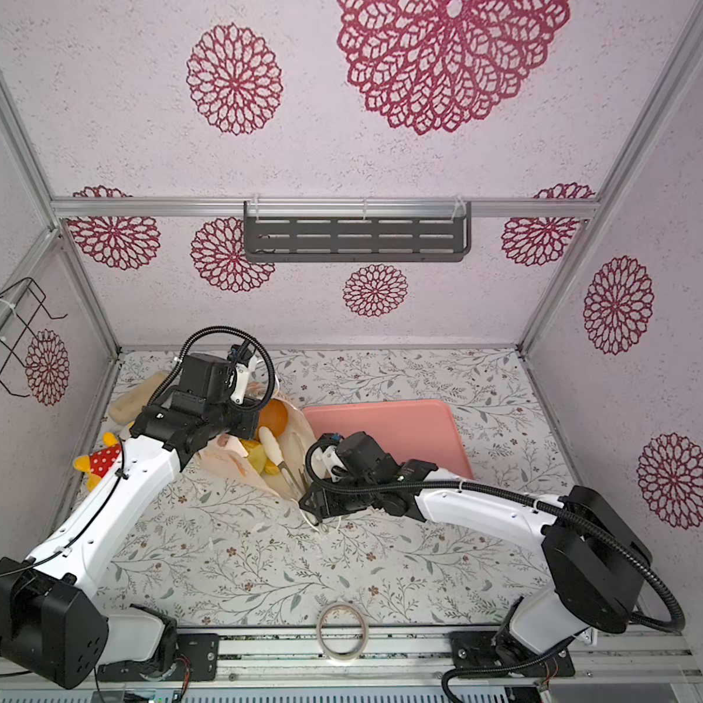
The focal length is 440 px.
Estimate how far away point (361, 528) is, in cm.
91.2
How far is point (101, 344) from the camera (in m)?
1.235
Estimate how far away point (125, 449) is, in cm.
52.3
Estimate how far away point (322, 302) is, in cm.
117.7
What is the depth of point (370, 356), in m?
1.230
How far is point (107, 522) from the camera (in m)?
0.457
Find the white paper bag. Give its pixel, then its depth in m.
(300, 440), 0.959 m
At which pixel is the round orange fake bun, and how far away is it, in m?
(273, 415), 0.932 m
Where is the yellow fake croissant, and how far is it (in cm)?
(254, 452), 88.1 cm
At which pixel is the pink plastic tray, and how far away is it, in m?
(430, 434), 1.059 m
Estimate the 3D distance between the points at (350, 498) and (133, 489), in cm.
37.4
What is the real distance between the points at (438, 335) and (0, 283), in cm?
106.7
